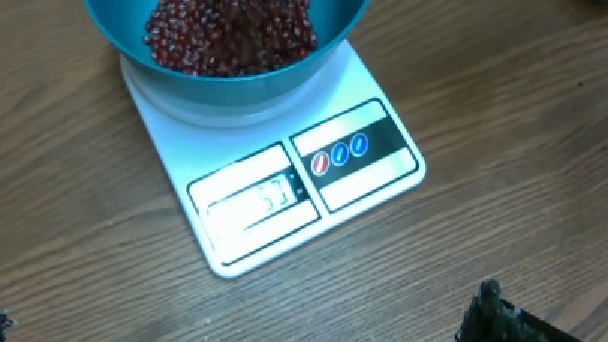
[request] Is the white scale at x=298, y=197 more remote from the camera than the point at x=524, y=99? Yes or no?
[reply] no
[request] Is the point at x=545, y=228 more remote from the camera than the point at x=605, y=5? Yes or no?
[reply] no
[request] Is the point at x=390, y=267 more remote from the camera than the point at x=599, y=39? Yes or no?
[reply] no
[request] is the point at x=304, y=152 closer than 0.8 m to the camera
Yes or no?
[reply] yes
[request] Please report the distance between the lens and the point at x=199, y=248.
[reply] 0.305 m
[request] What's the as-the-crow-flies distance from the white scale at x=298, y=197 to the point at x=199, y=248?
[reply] 0.070 m
